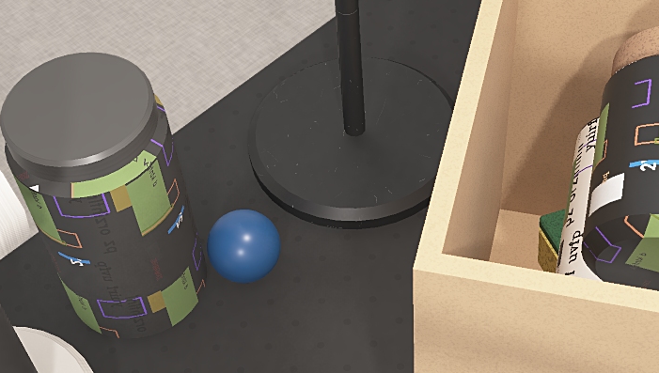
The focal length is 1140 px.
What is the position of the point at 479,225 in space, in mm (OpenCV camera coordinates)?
(68, 17, 511)

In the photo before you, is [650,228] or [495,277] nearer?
[495,277]

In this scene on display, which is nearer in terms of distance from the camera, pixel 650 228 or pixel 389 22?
pixel 650 228

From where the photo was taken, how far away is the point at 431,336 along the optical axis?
0.393 m

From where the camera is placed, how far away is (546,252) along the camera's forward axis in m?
0.559

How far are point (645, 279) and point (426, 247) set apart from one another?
11.0cm

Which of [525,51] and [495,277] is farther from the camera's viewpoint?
[525,51]

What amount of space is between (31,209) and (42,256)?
11.9 cm

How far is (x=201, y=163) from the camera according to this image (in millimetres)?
683

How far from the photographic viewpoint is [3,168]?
6.178 feet

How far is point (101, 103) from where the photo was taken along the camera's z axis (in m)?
0.514

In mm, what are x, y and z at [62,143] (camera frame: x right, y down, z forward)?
(-117, -19, 501)

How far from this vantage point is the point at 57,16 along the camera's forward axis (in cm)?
210.1

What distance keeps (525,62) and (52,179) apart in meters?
0.228

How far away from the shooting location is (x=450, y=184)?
1.255 feet

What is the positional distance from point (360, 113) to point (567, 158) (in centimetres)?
12.3

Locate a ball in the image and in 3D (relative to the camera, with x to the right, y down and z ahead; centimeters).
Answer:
[243, 246], at (-4.5, 3.2, 59.9)

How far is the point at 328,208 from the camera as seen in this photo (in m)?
0.634
